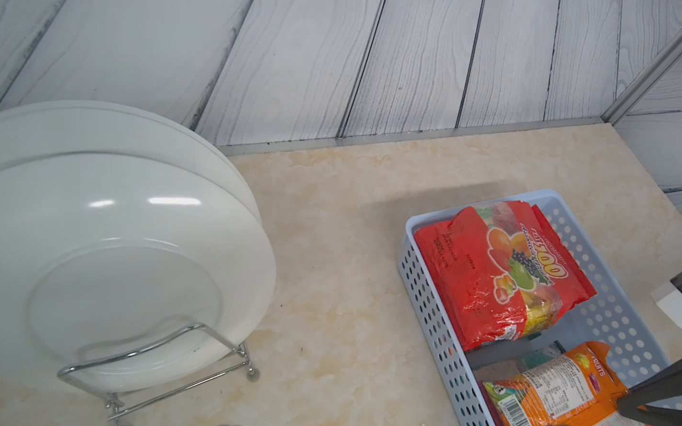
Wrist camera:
[request] In this picture, how far from the camera is point (224, 53)? Roughly is fine.
[reply] 419 mm
[request] Need depth of point (509, 287) from the camera. Roughly is fine.
[reply] 300 mm
[request] Of the two, point (425, 234) and point (421, 194), which is closest to the camera?
[reply] point (425, 234)
[request] Along the viewing direction, how far away is point (375, 414)? Roughly is fine.
[reply] 329 mm
[request] How much deeper does point (378, 180) sit in the image than point (92, 423)? Roughly is fine.
[reply] 198 mm
